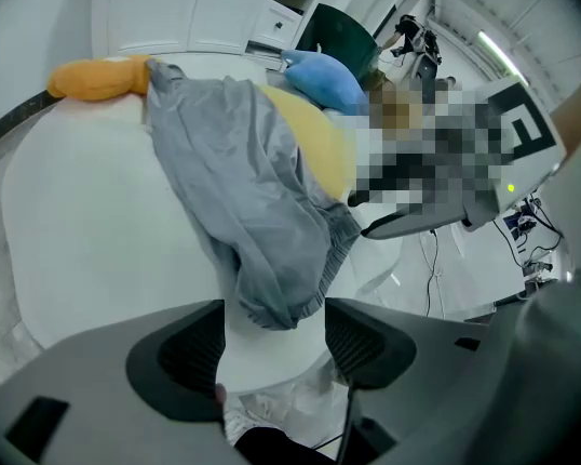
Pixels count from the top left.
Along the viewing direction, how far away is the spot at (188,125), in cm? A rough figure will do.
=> 16
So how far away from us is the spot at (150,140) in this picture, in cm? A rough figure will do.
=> 14
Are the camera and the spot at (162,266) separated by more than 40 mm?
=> Yes.
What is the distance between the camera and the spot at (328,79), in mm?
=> 365
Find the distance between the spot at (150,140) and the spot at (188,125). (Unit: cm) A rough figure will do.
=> 5
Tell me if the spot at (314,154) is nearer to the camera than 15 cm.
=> No.
